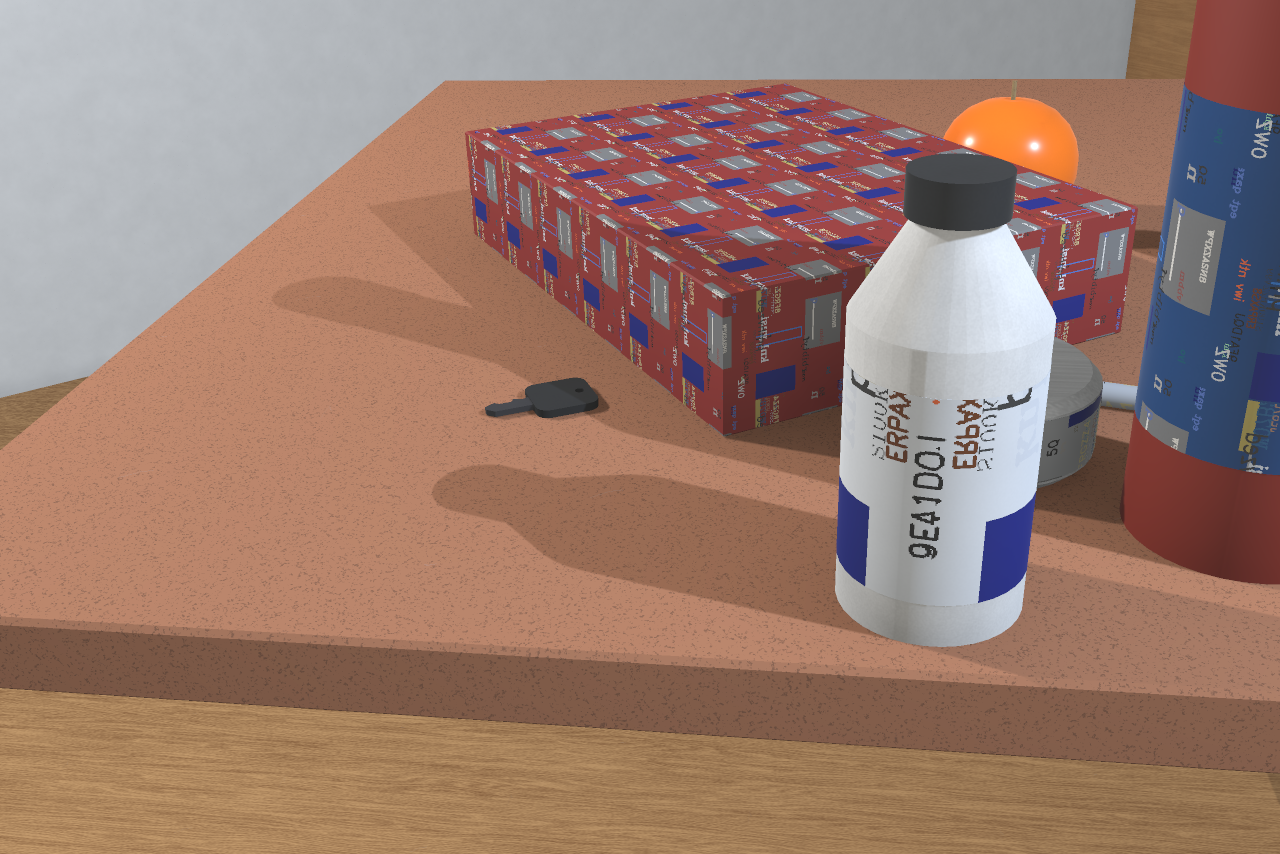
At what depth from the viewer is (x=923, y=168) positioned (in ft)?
1.200

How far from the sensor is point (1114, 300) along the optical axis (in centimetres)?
59.8

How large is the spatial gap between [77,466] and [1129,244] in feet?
1.495

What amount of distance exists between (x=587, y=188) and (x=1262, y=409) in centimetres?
33.3

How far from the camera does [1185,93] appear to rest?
0.398 m

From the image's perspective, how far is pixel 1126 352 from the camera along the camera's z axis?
589 millimetres

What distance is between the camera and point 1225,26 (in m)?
0.372

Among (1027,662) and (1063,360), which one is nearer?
(1027,662)

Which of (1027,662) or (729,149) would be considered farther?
(729,149)

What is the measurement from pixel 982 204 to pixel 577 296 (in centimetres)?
30.9

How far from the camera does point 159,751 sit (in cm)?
179.9

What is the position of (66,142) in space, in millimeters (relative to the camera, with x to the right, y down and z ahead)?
(-1181, -586, 2723)

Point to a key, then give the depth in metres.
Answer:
[550, 399], 0.557 metres

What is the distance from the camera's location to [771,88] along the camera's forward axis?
804 millimetres

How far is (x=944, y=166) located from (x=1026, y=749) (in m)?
0.175

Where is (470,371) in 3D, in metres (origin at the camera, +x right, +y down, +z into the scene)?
(-0.076, -0.025, 0.594)

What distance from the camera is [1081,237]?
57.3 centimetres
